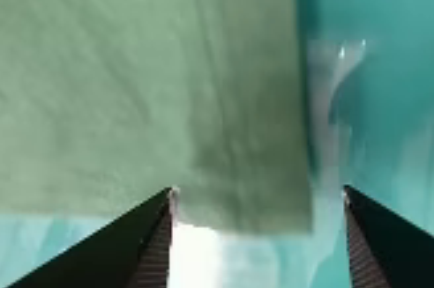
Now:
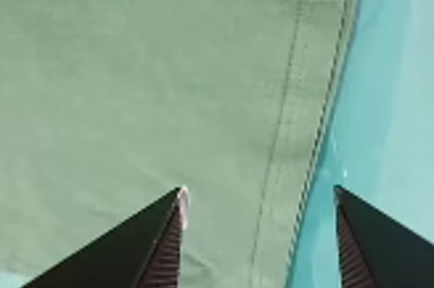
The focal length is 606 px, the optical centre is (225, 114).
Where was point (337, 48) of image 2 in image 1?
out of view
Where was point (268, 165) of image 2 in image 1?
[201, 64]
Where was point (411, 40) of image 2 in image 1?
out of view
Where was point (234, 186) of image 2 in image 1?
[138, 117]
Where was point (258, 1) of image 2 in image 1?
out of view
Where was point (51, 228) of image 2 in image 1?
out of view
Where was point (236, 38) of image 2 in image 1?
out of view
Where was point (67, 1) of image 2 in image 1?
out of view
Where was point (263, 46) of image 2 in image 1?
out of view
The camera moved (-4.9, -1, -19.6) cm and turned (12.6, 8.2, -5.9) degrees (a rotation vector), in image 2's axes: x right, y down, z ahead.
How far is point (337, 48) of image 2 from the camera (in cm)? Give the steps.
Match in image 1: out of view, so can't triangulate
Estimated depth ≈ 30.6 cm
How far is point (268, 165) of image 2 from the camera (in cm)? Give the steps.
Match in image 1: (201, 64)
Lens distortion: small
Without the rotation = (201, 64) rotated by (-12.6, -8.2, 5.9) degrees = (111, 191)
Parallax in x = 111 − 268 = -157 px
Pixels from centre = 111 − 225 = -114 px
Depth = (focal length × move right − pixels from centre × move ahead) / parallax = (606 × (-4.9) − (-114) × (-19.6)) / (-157) = (-2969.4 − 2234.4) / (-157) = -5203.8 / (-157) = 33.1 cm
